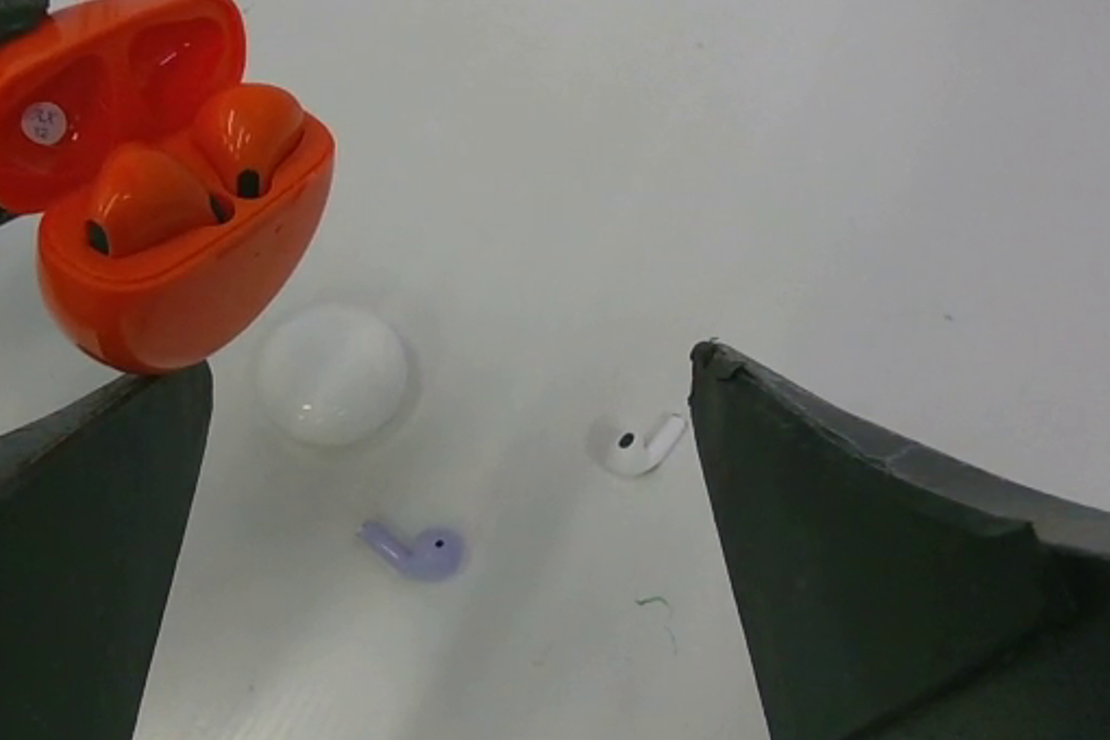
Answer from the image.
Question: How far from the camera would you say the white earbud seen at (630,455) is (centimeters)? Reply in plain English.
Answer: From the viewpoint of this photo, the white earbud seen at (630,455) is 27.1 cm away.

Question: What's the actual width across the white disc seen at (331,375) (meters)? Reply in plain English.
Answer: The white disc seen at (331,375) measures 0.051 m across.

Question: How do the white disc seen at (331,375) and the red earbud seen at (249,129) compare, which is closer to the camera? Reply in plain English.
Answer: Of the two, the white disc seen at (331,375) and the red earbud seen at (249,129), the one nearest the camera is the red earbud.

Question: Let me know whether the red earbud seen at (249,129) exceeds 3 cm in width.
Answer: No.

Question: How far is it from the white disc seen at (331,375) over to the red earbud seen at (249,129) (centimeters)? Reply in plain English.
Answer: The direct distance between the white disc seen at (331,375) and the red earbud seen at (249,129) works out to 17.9 cm.

